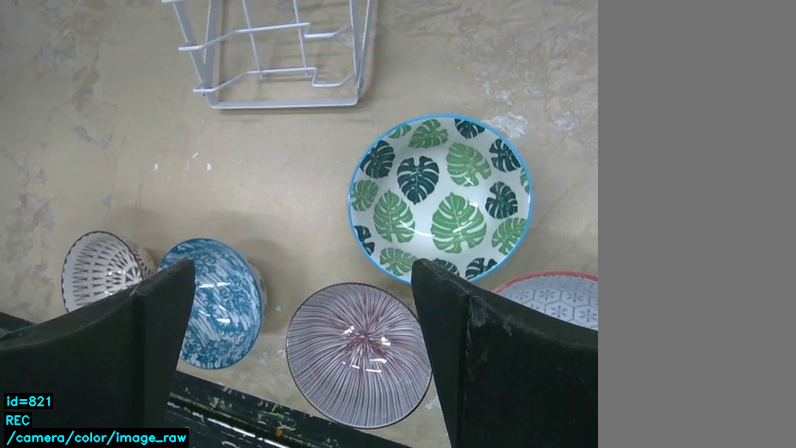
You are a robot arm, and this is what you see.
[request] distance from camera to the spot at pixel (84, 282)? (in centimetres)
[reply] 40.2 centimetres
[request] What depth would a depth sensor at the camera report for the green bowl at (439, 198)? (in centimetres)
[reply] 29.7 centimetres
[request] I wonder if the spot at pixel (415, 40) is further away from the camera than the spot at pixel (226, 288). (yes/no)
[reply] no
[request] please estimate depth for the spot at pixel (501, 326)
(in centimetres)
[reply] 8.3 centimetres
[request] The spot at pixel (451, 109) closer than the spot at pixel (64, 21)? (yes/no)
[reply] yes
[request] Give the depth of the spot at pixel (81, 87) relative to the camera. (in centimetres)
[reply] 45.1 centimetres
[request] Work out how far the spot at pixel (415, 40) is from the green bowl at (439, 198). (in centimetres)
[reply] 13.7 centimetres
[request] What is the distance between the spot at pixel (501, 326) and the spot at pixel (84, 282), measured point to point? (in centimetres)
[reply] 43.2 centimetres
